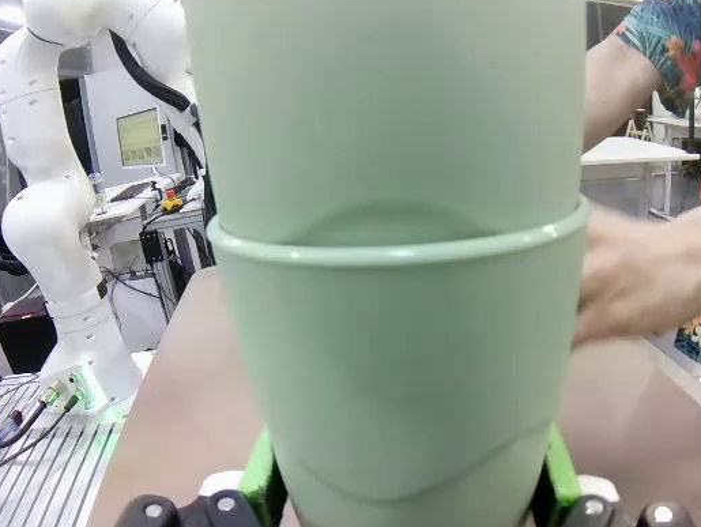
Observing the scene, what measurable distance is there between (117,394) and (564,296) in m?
0.86

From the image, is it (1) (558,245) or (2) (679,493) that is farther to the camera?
(2) (679,493)

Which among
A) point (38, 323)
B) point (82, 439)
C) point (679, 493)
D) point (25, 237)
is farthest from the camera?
point (38, 323)

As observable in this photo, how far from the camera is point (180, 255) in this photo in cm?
262.3

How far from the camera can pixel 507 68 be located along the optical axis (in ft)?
0.20

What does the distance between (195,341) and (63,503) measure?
1.059 feet

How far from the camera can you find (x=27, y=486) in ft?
1.92

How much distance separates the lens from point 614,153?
1.83 meters

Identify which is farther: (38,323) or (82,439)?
(38,323)

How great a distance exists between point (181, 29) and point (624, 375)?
0.76 meters

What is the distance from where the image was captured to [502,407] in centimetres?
8.1

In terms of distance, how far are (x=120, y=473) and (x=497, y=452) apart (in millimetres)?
464

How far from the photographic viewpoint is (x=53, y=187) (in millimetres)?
668

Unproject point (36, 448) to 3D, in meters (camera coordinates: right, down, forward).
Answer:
(-0.547, 0.309, 0.674)

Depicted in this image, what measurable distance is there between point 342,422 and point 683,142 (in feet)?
14.97

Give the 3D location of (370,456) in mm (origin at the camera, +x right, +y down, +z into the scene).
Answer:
(3, 35, 84)

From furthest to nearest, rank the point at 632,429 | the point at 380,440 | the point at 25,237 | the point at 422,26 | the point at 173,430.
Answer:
the point at 25,237 > the point at 173,430 > the point at 632,429 > the point at 380,440 > the point at 422,26

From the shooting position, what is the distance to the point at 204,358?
0.63m

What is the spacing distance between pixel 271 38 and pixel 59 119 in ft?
2.56

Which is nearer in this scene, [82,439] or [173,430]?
[173,430]

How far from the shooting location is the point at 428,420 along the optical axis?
0.08m

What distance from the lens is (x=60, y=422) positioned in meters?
0.74

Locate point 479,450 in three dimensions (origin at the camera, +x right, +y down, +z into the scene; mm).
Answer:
(24, 34, 83)
